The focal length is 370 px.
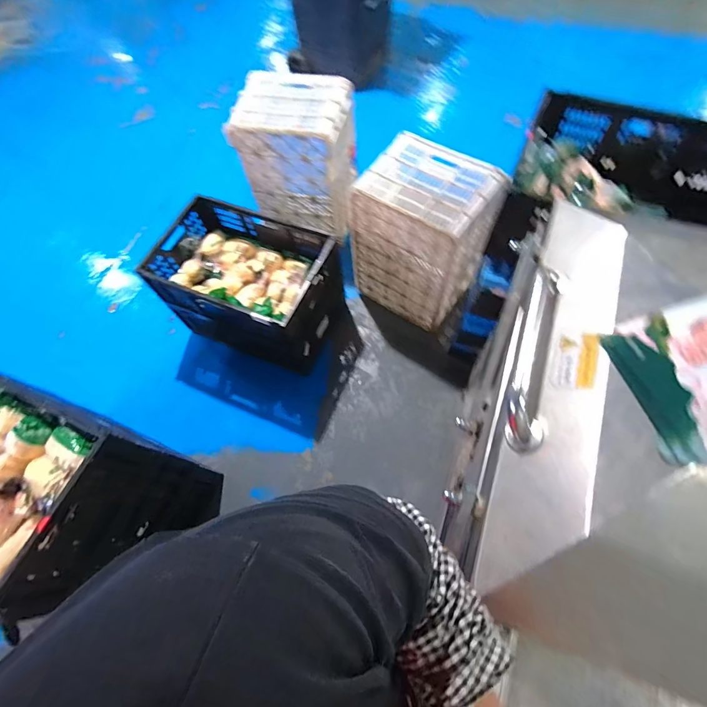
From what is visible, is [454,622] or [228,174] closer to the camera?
[454,622]

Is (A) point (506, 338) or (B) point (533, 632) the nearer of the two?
(B) point (533, 632)

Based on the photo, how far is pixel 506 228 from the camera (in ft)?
3.008

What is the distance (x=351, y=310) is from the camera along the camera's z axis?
168.2cm

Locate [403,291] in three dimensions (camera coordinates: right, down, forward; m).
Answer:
(0.208, -0.261, 1.560)

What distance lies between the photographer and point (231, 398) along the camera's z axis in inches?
63.40

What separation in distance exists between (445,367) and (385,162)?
32.27 inches

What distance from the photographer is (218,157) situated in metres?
2.471

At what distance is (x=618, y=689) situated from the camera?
0.526 meters

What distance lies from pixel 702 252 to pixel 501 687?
29.01 inches

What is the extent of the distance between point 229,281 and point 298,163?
1.800 ft

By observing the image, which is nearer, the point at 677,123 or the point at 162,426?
the point at 677,123

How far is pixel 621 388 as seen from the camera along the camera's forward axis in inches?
20.02

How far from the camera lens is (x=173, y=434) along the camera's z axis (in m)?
1.614

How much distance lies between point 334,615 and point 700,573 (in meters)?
0.498

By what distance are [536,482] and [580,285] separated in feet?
1.139

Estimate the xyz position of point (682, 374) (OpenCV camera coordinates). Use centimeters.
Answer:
(42.9, 2.7, 48.4)

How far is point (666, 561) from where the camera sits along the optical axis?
1.411ft

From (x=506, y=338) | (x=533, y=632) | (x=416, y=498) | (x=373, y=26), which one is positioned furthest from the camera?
(x=373, y=26)

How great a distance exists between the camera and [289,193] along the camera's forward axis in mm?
1598

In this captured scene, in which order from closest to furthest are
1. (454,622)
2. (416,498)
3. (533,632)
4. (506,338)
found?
(454,622)
(533,632)
(506,338)
(416,498)

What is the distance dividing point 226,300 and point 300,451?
646 millimetres

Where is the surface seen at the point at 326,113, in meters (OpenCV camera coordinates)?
(-0.098, -0.887, 1.373)
